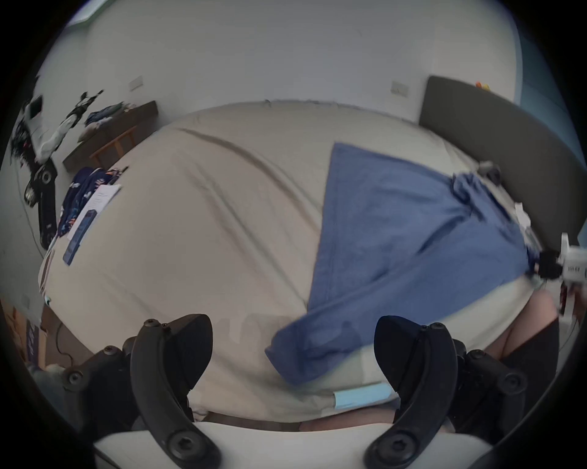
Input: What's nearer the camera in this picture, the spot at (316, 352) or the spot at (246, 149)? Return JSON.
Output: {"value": "spot at (316, 352)"}
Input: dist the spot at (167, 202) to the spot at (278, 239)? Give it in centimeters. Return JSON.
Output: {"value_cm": 22.5}
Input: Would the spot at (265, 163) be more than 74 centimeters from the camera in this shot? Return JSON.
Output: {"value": false}
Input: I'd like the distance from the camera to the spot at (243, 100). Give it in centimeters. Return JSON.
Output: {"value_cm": 101.1}
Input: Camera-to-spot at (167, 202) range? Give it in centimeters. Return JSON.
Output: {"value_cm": 26.0}
